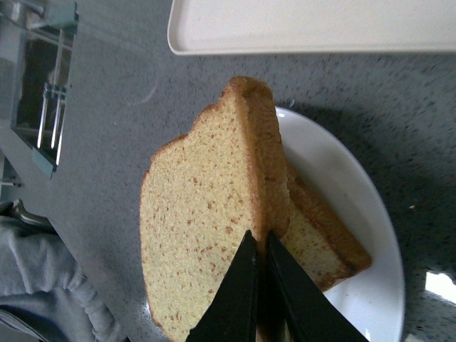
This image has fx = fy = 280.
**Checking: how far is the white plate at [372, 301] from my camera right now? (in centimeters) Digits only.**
14.3

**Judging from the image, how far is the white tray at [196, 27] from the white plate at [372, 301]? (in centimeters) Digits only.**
29.2

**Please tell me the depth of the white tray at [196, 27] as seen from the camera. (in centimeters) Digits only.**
30.1

